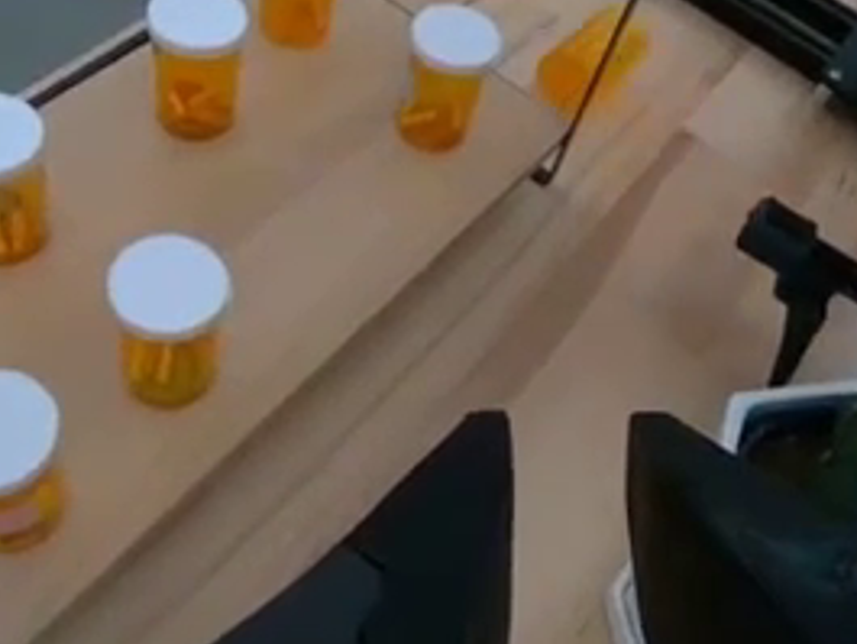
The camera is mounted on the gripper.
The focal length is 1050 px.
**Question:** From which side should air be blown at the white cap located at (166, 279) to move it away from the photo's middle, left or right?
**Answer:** right

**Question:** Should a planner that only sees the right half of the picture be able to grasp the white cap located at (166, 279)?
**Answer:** no

